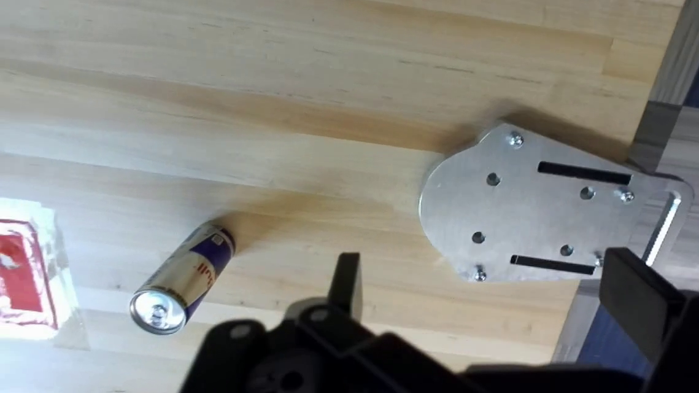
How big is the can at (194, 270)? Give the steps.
True size ≈ 13.3 cm
Endpoints: (141, 327), (230, 234)
Size in pixels = sqrt((230 - 141)^2 + (327 - 234)^2) = 129 px
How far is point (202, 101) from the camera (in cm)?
45.8
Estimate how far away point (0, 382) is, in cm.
63.5
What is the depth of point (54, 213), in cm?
51.7
